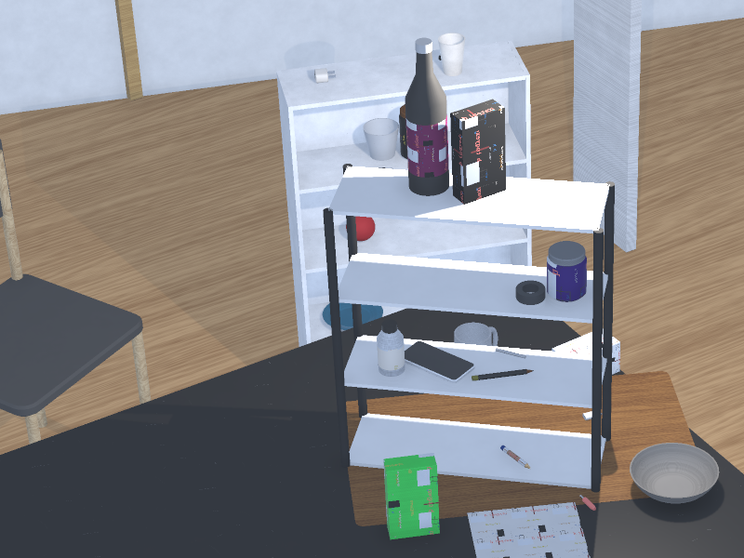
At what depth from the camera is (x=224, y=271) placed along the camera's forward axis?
619.3 cm

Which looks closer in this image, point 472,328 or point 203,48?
point 472,328

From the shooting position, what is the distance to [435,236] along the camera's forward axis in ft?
17.759

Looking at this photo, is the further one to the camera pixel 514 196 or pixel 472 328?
pixel 472 328

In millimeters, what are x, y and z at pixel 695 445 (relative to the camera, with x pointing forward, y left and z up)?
(4305, -645, -331)

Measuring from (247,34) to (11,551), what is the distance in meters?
3.220

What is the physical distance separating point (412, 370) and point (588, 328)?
1726 millimetres

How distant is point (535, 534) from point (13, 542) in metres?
1.003

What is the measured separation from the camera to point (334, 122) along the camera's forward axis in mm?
5318

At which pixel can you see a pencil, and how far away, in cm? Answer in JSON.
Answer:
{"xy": [500, 375], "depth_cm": 417.5}

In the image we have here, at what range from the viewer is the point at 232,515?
4.190 m

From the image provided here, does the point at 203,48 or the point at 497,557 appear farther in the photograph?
the point at 203,48

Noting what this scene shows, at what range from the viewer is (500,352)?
13.942 ft

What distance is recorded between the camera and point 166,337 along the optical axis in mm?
5928

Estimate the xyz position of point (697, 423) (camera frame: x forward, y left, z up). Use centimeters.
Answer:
(548.8, -83.0, -36.8)

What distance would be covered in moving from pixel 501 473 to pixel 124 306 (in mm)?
2077

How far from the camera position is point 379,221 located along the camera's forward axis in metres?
5.485

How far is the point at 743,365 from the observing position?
569.0 cm
